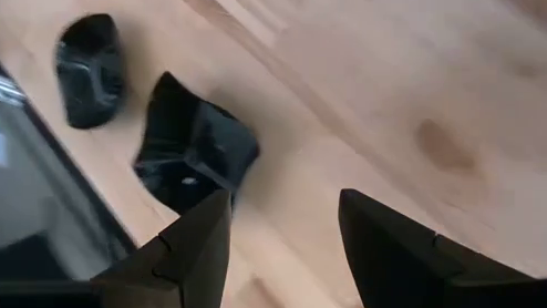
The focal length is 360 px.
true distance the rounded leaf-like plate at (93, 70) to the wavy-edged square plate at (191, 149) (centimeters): 12.7
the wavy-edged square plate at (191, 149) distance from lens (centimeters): 22.7
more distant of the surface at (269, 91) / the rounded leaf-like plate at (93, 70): rounded leaf-like plate at (93, 70)
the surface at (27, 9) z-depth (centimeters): 34.1
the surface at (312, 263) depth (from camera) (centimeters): 24.3
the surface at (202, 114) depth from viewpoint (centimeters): 21.9
